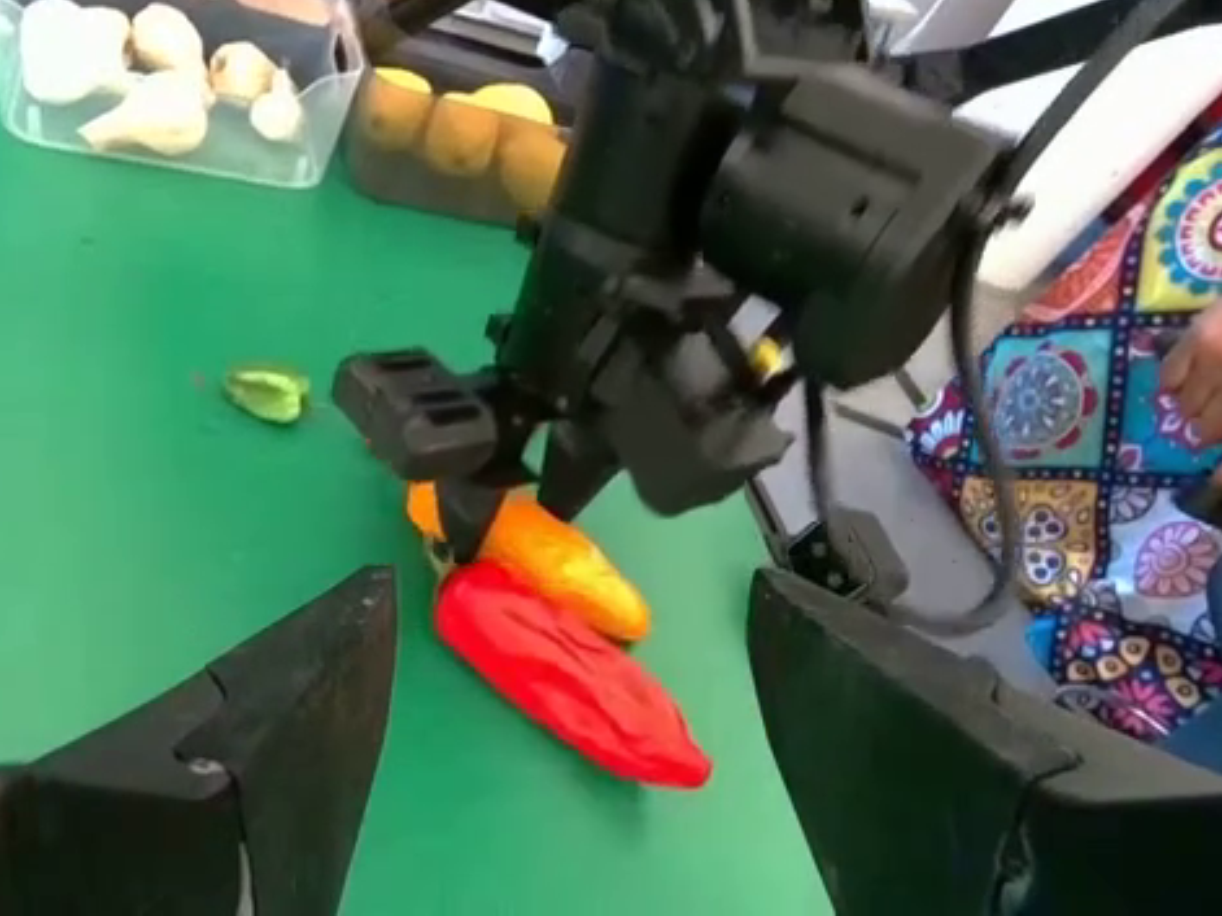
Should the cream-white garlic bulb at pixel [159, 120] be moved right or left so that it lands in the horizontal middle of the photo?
Right.

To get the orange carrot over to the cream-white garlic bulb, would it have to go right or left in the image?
Left.

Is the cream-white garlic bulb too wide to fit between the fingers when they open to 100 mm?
No.

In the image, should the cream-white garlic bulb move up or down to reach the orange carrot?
Down.

